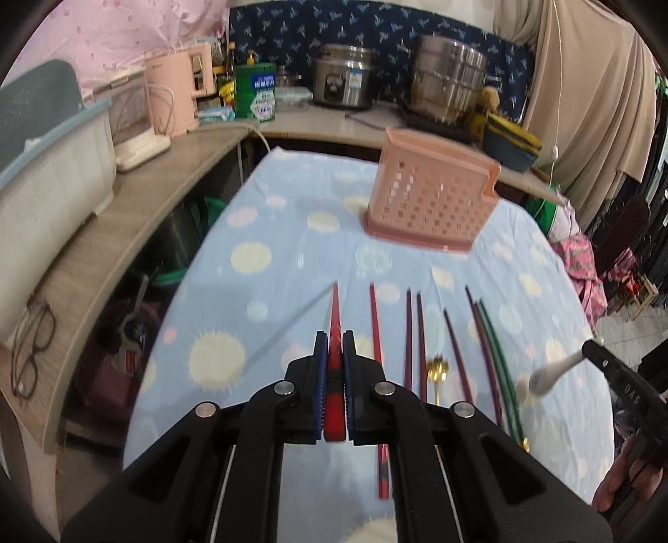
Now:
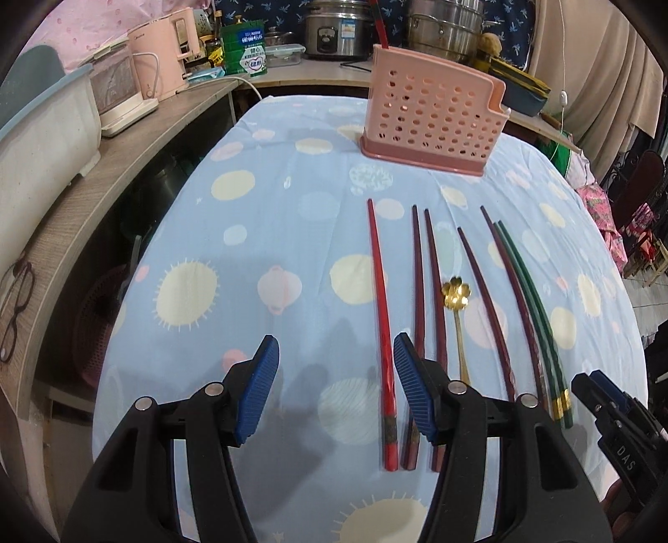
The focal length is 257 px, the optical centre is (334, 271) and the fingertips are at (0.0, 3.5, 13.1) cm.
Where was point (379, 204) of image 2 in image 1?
[379, 288]
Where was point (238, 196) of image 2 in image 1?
[256, 271]
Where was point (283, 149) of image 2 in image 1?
[295, 222]
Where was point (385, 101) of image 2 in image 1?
[390, 189]
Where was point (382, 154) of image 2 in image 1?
[383, 232]
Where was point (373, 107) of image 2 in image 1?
[379, 192]
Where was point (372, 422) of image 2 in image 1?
[369, 464]
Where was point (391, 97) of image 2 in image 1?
[397, 186]
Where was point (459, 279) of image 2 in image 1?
[440, 357]
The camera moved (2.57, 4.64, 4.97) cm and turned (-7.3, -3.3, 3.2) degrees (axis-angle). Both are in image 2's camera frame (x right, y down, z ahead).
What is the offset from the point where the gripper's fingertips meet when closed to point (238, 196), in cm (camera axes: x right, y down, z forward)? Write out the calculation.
Match in image 1: (256, 271)
Lens distortion: too large to triangulate
Depth ~ 25.4 cm
Right of the camera ~ -10.4 cm
Down from the camera ~ -7.9 cm
From the fingertips = (right, down, depth) - fingertips = (-10.4, -7.9, 25.4) - (0.0, 3.5, 13.1) = (-10.4, -11.4, 12.3) cm
Between the fingers? no
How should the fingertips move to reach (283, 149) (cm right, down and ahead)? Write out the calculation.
Match in image 1: (295, 222)
Lens distortion: too large to triangulate
Depth ~ 30.4 cm
Right of the camera ~ -6.7 cm
Down from the camera ~ -15.9 cm
From the fingertips = (right, down, depth) - fingertips = (-6.7, -15.9, 30.4) - (0.0, 3.5, 13.1) = (-6.7, -19.4, 17.3) cm
Between the fingers? no
